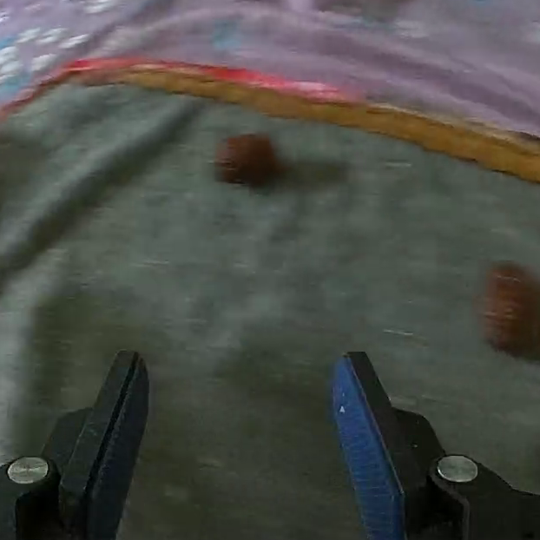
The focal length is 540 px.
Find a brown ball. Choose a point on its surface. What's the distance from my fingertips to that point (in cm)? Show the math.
Where the fingertips would meet: at (238, 380), depth ≈ 12.9 cm
Brown ball: at (249, 161), depth ≈ 20.5 cm
Forward = object depth - fingertip depth = 20.5 - 12.9 = 7.6 cm
Right of the fingertips ≈ 0.5 cm
Down from the fingertips ≈ -6.4 cm
Straight-line distance = √(forward² + right² + down²) = √(7.6² + 0.5² + (-6.4)²) = 9.9 cm
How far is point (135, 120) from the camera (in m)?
0.254
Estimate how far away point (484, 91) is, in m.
0.208
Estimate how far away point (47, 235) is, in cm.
22.3
